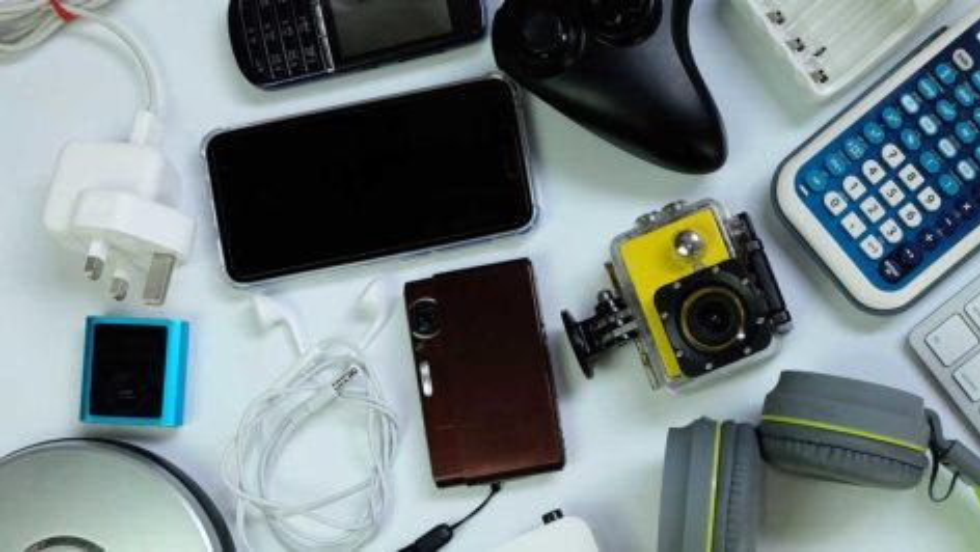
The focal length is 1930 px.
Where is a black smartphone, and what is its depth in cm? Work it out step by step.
Position in the image: (370, 181)
Edge pixels: (216, 210), (524, 148)
Apparent size = √((524 − 216)² + (210 − 148)²) = 314 px
Physical size ≈ 13.4 cm
Distance from the camera = focal length × physical size ÷ apparent size = 1930 × 13.4 ÷ 314 = 82.4 cm
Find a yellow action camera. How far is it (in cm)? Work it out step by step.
Position in the image: (686, 295)
Edge pixels: (569, 341), (769, 262)
Apparent size = √((769 − 569)² + (341 − 262)²) = 215 px
Physical size ≈ 8.7 cm
Distance from the camera = focal length × physical size ÷ apparent size = 1930 × 8.7 ÷ 215 = 78.1 cm
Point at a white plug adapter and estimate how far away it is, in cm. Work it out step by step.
Position in the image: (121, 210)
Edge pixels: (94, 142), (158, 304)
Apparent size = √((158 − 94)² + (304 − 142)²) = 174 px
Physical size ≈ 7.4 cm
Distance from the camera = focal length × physical size ÷ apparent size = 1930 × 7.4 ÷ 174 = 82.1 cm
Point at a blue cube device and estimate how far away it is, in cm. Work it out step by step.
Position in the image: (133, 372)
Edge pixels: (119, 422), (150, 318)
Apparent size = √((150 − 119)² + (422 − 318)²) = 109 px
Physical size ≈ 4.6 cm
Distance from the camera = focal length × physical size ÷ apparent size = 1930 × 4.6 ÷ 109 = 81.4 cm
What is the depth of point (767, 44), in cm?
82.5
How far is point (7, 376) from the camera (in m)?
0.846
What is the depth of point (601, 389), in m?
0.819
